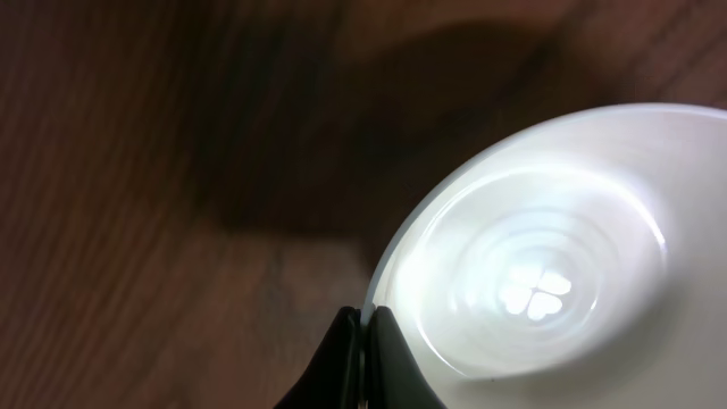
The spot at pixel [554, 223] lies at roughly 120 mm from the camera.
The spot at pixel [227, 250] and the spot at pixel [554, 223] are 113 mm apart.
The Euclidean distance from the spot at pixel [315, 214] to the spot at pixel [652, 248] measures 113 mm.
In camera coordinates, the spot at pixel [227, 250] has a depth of 133 mm.
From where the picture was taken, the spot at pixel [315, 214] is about 127 mm away.
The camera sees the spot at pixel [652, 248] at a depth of 121 mm.
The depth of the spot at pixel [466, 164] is 117 mm.
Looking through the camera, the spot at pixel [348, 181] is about 124 mm away.
